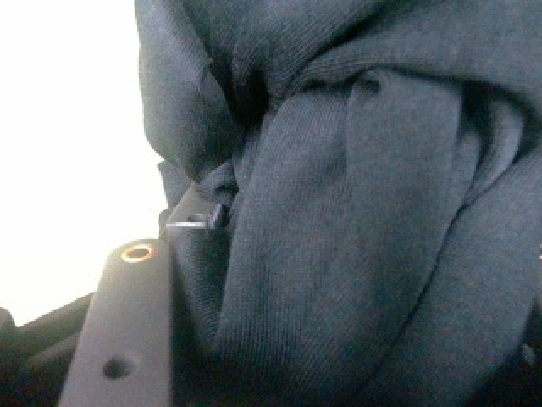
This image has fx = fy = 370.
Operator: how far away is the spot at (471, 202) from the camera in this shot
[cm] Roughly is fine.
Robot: 6 centimetres, roughly.
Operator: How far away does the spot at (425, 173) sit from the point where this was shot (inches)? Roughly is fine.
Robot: It's about 2 inches away.
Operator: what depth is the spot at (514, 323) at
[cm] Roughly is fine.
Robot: It's 6 centimetres away.
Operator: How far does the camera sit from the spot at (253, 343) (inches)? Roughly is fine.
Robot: Maybe 3 inches.
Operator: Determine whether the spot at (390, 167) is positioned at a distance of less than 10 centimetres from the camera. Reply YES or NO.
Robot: YES
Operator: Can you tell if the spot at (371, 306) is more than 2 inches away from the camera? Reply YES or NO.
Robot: YES
